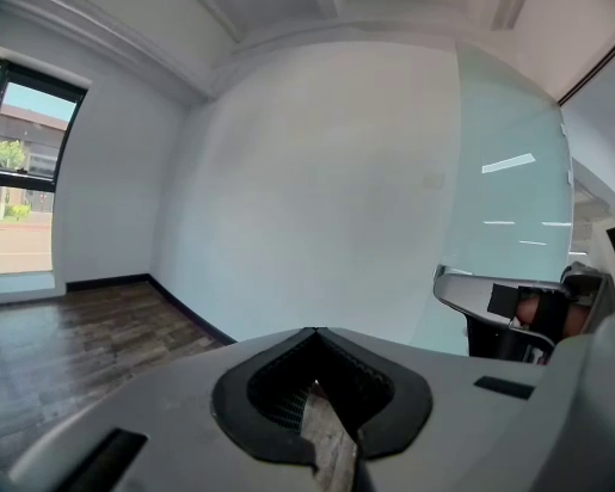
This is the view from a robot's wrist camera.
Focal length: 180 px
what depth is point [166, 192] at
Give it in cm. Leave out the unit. 149.0
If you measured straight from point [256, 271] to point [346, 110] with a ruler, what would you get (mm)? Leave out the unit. 1138
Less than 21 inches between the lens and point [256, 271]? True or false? false
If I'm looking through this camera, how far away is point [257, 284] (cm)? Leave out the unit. 111.7
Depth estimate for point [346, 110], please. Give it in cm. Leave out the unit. 90.0
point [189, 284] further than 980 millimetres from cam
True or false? true
